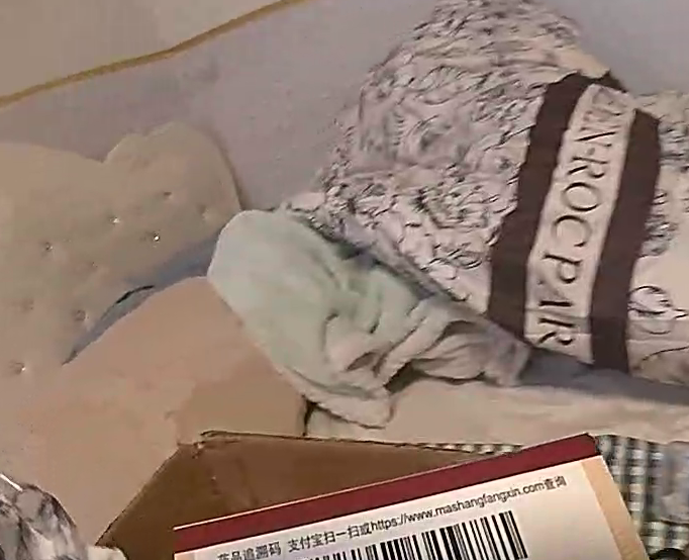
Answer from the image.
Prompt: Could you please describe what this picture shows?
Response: The picture shows a bed with a tufted cream headboard, a patterned cover with dark stripes and lettering, and a pale green cloth, with a brown cardboard box and a package bearing a barcode in the foreground.

Prompt: How much distance separates the camera from the cardboard box @ column 257, row 473, in centimeters? No need to be exact.
Response: 39

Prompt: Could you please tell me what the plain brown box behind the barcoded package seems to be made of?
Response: It seems to be made of cardboard.

Prompt: Of the spot at column 614, row 60 and the spot at column 259, row 352, which has the smaller depth?
Response: spot at column 259, row 352

